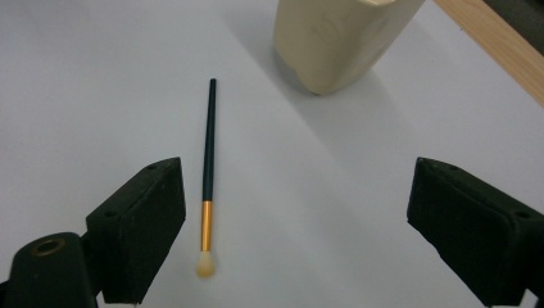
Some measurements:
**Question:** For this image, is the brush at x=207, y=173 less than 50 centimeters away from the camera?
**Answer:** Yes.

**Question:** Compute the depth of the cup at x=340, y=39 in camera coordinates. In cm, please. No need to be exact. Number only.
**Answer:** 18

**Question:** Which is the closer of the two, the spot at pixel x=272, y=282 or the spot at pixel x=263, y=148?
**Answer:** spot at pixel x=272, y=282

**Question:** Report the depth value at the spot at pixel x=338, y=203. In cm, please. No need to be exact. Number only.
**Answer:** 23

